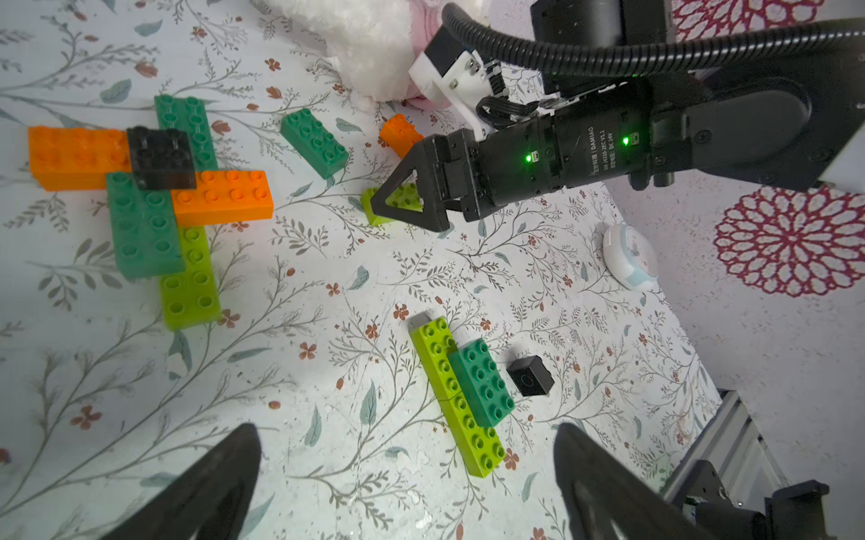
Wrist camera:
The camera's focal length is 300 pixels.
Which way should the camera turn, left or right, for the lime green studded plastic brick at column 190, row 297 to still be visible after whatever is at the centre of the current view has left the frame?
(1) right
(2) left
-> (2)
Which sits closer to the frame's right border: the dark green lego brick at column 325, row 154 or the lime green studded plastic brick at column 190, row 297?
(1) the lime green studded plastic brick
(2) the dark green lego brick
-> (2)
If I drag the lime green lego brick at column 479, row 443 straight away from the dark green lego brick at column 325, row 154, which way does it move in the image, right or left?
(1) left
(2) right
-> (2)
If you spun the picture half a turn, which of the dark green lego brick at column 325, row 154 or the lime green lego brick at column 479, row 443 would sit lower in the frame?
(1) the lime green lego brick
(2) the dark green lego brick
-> (2)
